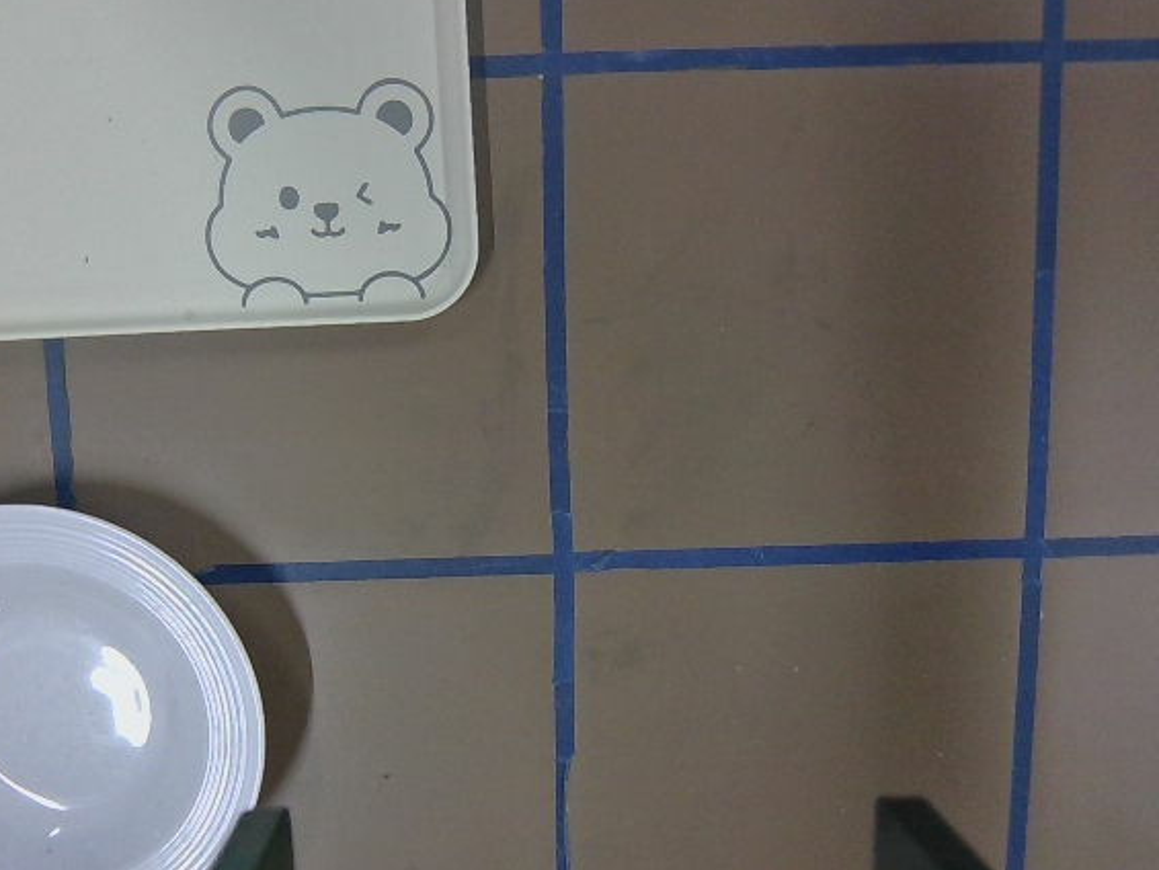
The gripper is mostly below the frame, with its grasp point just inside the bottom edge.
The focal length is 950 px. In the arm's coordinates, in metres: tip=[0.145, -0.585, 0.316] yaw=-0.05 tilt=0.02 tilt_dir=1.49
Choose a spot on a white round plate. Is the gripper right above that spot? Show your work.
White round plate: pixel (58, 731)
Where the gripper would land: (533, 548)
Error right in the image ≈ -0.241 m
Error up in the image ≈ -0.089 m
Image right, in the arm's axes = (cos(yaw), sin(yaw)) = (cos(-0.05), sin(-0.05)) = (0.999, -0.050)
Image up, in the arm's axes = (-sin(yaw), cos(yaw)) = (0.050, 0.999)
Move = error right × image right + error up × image up = -0.241 × (0.999, -0.050) + (-0.089) × (0.050, 0.999) = (-0.245, -0.077) m
Target = tip + move = (0.145, -0.585) + (-0.245, -0.077) = (-0.100, -0.662) m
Length of the move = √((-0.245)² + (-0.077)²) = 0.257 m
Lined up (within 0.02 m)? 0.257 ≥ 0.02, so no
